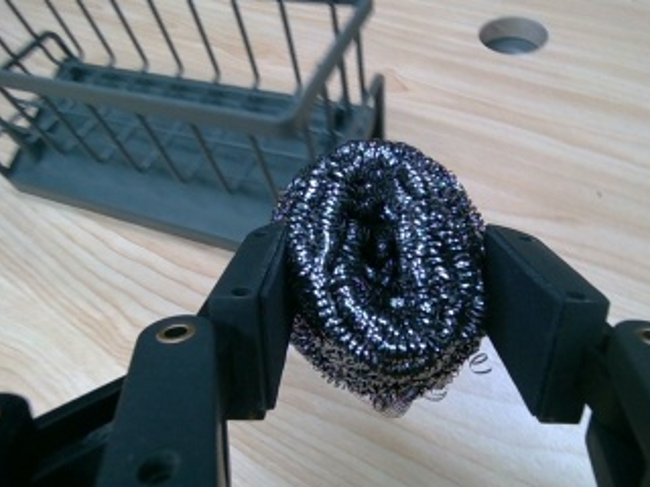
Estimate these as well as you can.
Out of the surface at (17, 78) and the surface at (525, 311), the one further from the camera is the surface at (17, 78).
The camera's distance to the surface at (218, 65) is greater than its distance to the surface at (128, 248) by ninety-one millimetres.
In this image, the depth of the surface at (537, 321) is roughly seventy-six millimetres.
Seen from the camera, of the surface at (512, 193) and the surface at (401, 128) the further one is the surface at (401, 128).
